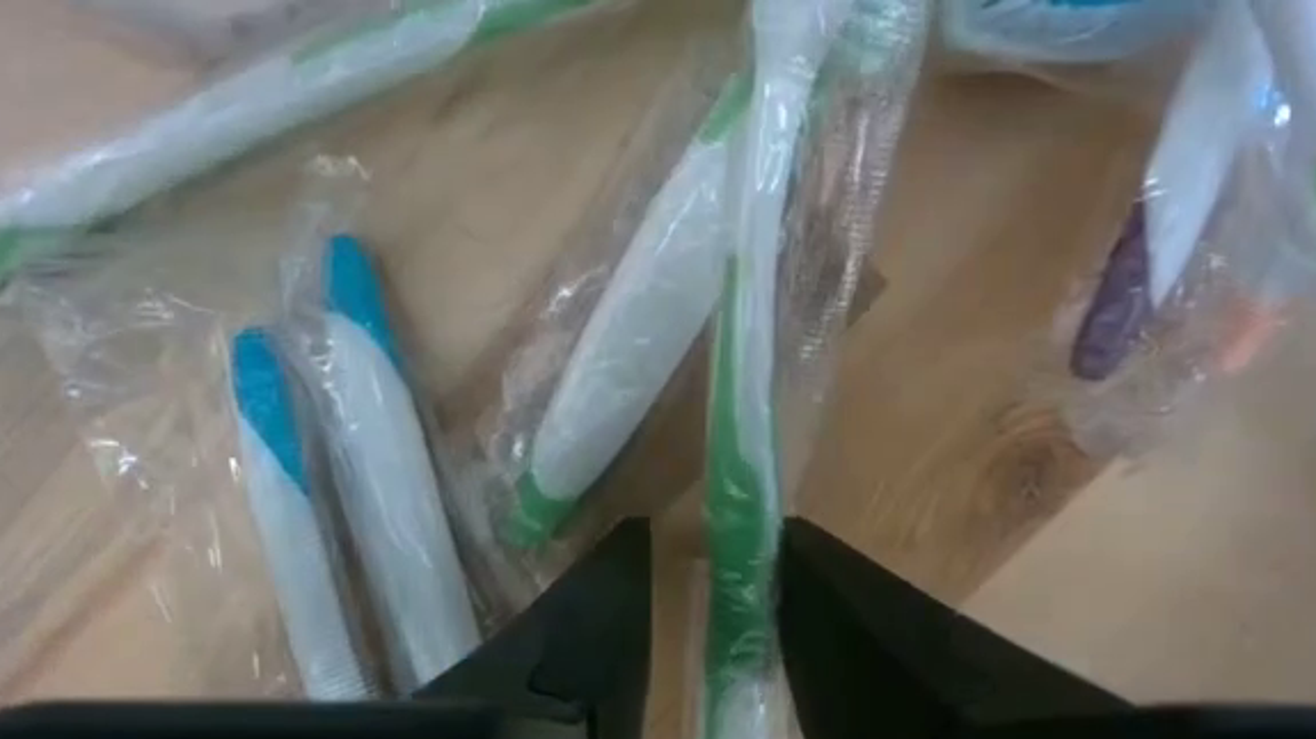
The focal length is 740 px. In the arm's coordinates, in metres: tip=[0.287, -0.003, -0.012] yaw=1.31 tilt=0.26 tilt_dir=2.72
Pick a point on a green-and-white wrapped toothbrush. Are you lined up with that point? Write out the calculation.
Green-and-white wrapped toothbrush: at (738, 390)
Going straight down, the gripper lands at: (723, 548)
Offset right in the image ≈ 0.001 m
Offset up in the image ≈ 0.024 m
Image right, in the arm's axes = (cos(yaw), sin(yaw)) = (cos(1.31), sin(1.31)) = (0.258, 0.966)
Image up, in the arm's axes = (-sin(yaw), cos(yaw)) = (-0.966, 0.258)
Move = offset right · image right + offset up · image up = 0.001 · (0.258, 0.966) + 0.024 · (-0.966, 0.258) = (-0.023, 0.007) m
Target = tip + move = (0.287, -0.003) + (-0.023, 0.007) = (0.264, 0.004) m
Distance to move = √((-0.023)² + 0.007²) = 0.024 m
Lined up (within 0.02 m)? 0.024 ≥ 0.02, so no
